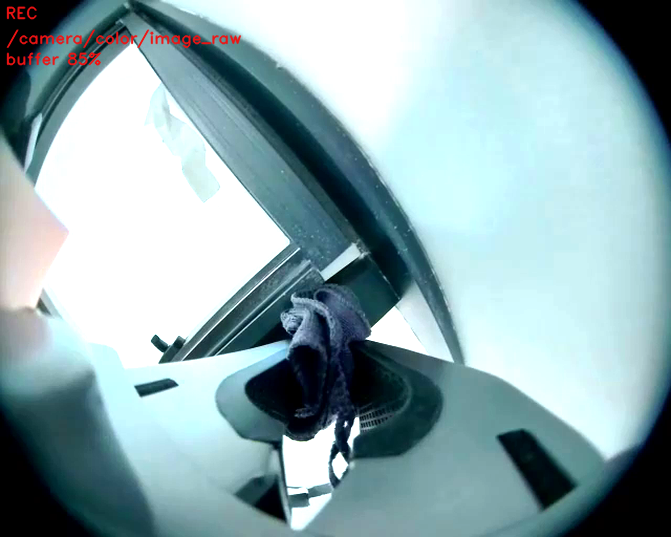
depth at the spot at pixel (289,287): 11.9 cm.
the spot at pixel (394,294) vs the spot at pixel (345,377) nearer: The spot at pixel (345,377).
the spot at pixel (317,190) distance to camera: 9.7 cm.
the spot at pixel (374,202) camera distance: 8.6 cm.
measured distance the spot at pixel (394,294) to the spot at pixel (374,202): 9.5 cm.
